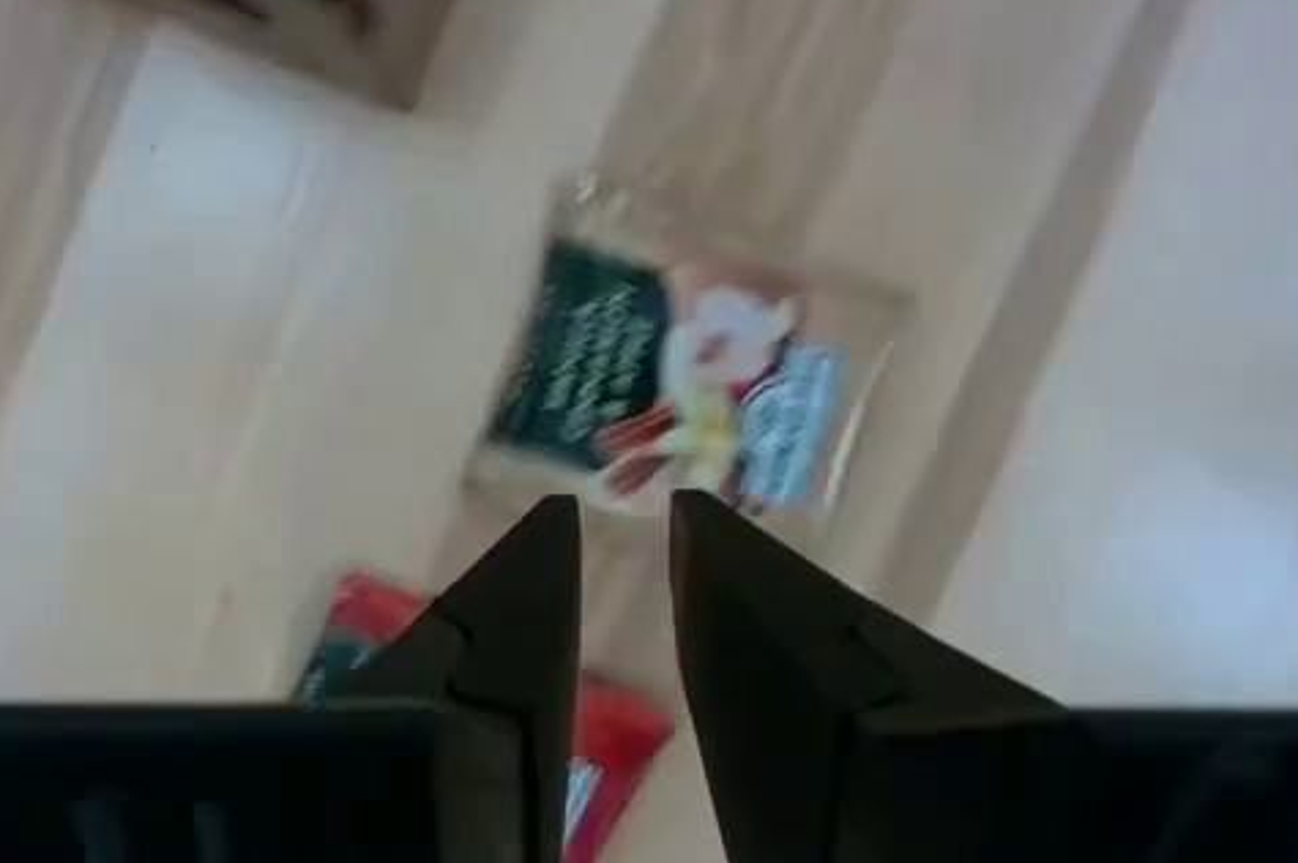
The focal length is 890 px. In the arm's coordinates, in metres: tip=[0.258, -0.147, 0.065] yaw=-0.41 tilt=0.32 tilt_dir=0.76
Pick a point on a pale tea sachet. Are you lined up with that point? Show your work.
Pale tea sachet: pixel (681, 389)
Where the gripper would land: (556, 458)
Gap right in the picture ≈ 0.025 m
Gap up in the picture ≈ 0.014 m
Picture right, in the arm's axes = (cos(yaw), sin(yaw)) = (cos(-0.41), sin(-0.41)) = (0.917, -0.399)
Picture up, in the arm's axes = (-sin(yaw), cos(yaw)) = (0.399, 0.917)
Move = gap right × picture right + gap up × picture up = 0.025 × (0.917, -0.399) + 0.014 × (0.399, 0.917) = (0.029, 0.003) m
Goal = tip + move = (0.258, -0.147) + (0.029, 0.003) = (0.287, -0.144) m
Distance to move = √(0.029² + 0.003²) = 0.029 m
Lined up (within 0.02 m)? 0.029 ≥ 0.02, so no
